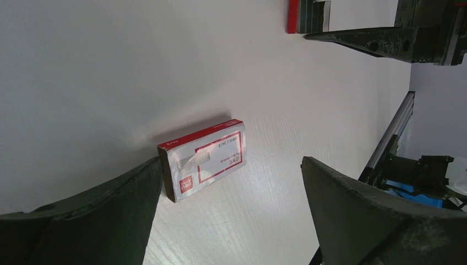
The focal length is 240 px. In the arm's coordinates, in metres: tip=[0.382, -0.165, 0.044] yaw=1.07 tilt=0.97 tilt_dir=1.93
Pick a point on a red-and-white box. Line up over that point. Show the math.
Red-and-white box: at (206, 157)
Going straight down, the gripper lands at: (207, 154)
Error right in the picture: about -0.002 m
Error up in the picture: about -0.002 m
Picture right, in the arm's axes = (cos(yaw), sin(yaw)) = (cos(1.07), sin(1.07)) = (0.480, 0.877)
Picture up, in the arm's axes = (-sin(yaw), cos(yaw)) = (-0.877, 0.480)
Move = error right * picture right + error up * picture up = -0.002 * (0.480, 0.877) + (-0.002) * (-0.877, 0.480) = (0.001, -0.003) m
New position = tip + move = (0.382, -0.165) + (0.001, -0.003) = (0.383, -0.168) m
Length of the move = sqrt(0.001^2 + (-0.003)^2) = 0.003 m
Already lined up (within 0.02 m)? 0.003 < 0.02, so yes
